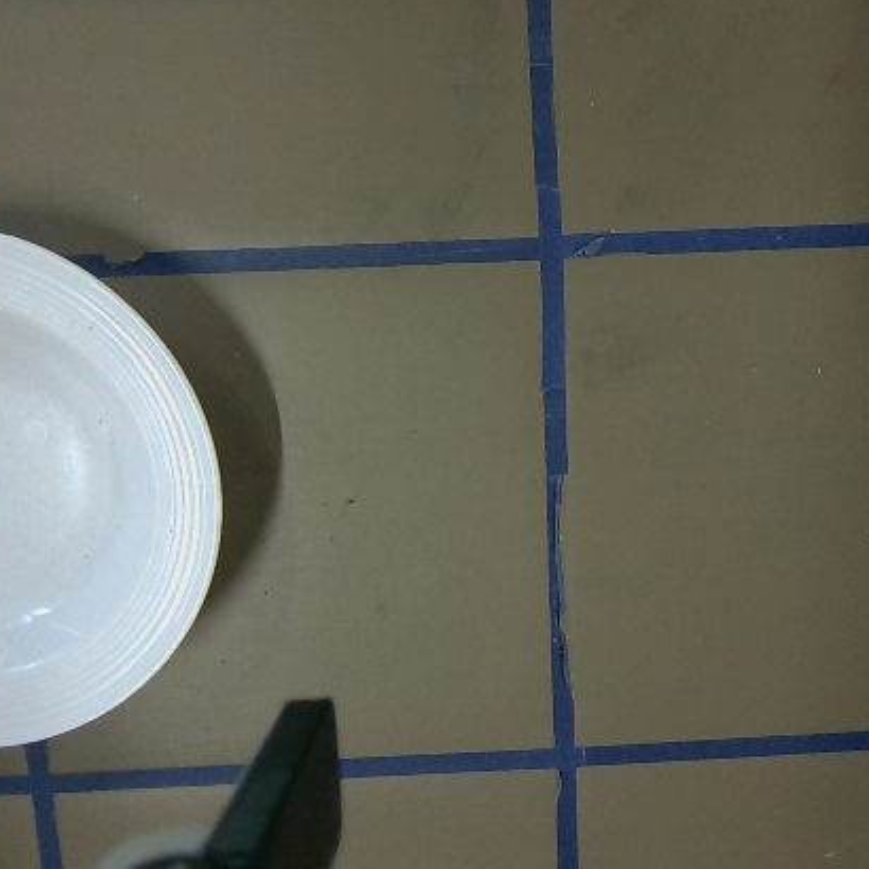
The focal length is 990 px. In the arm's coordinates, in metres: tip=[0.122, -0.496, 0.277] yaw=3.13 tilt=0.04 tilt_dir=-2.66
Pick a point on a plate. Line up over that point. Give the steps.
Plate: pixel (47, 471)
Where the gripper would land: (564, 432)
Offset right in the picture ≈ -0.226 m
Offset up in the picture ≈ -0.011 m
Picture right, in the arm's axes = (cos(yaw), sin(yaw)) = (cos(3.13), sin(3.13)) = (-1.000, 0.012)
Picture up, in the arm's axes = (-sin(yaw), cos(yaw)) = (-0.012, -1.000)
Move = offset right × picture right + offset up × picture up = -0.226 × (-1.000, 0.012) + (-0.011) × (-0.012, -1.000) = (0.226, 0.008) m
Goal = tip + move = (0.122, -0.496) + (0.226, 0.008) = (0.348, -0.488) m
Distance to move = √(0.226² + 0.008²) = 0.226 m
Lined up before moving (within 0.02 m)? 0.226 ≥ 0.02, so no
